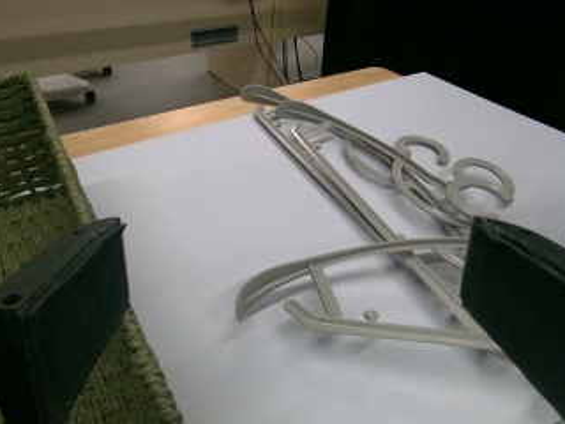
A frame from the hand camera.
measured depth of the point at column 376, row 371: 0.259 metres
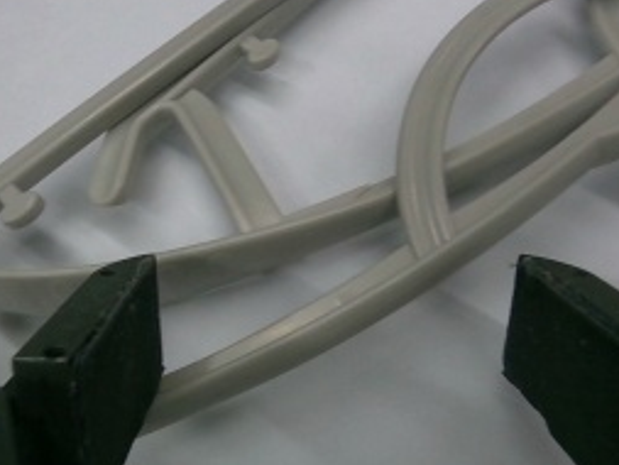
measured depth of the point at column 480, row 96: 0.144 metres
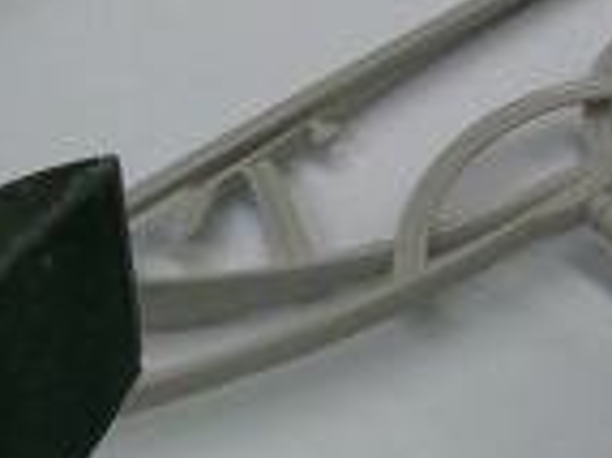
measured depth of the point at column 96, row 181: 0.087 metres
